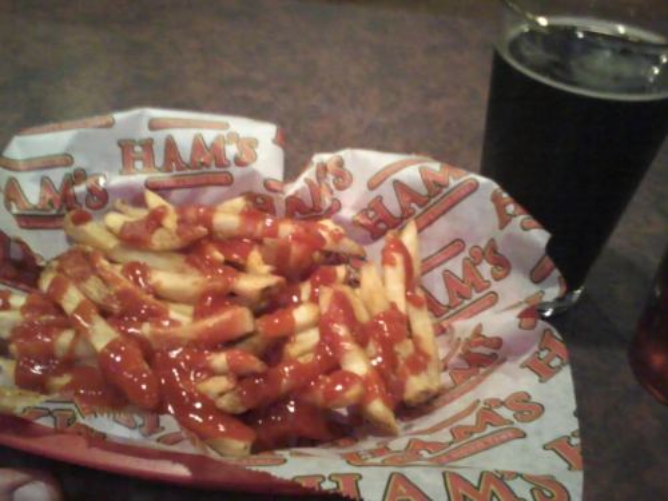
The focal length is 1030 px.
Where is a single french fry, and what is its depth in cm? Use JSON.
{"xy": [283, 230], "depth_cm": 50.9}
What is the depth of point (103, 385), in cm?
46.6
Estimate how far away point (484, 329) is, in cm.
51.2
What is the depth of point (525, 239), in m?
0.52
